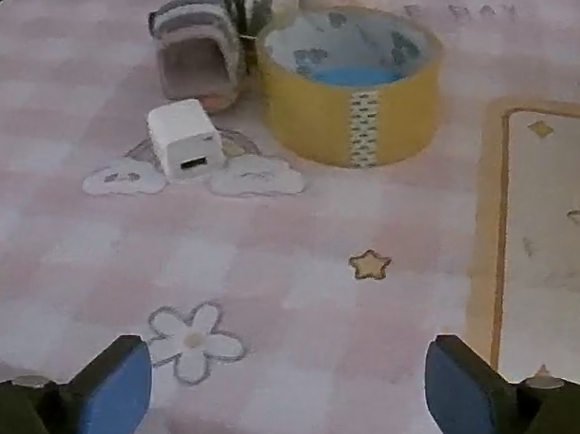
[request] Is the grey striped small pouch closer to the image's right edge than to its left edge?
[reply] no
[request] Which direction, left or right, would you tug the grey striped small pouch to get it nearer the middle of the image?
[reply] right
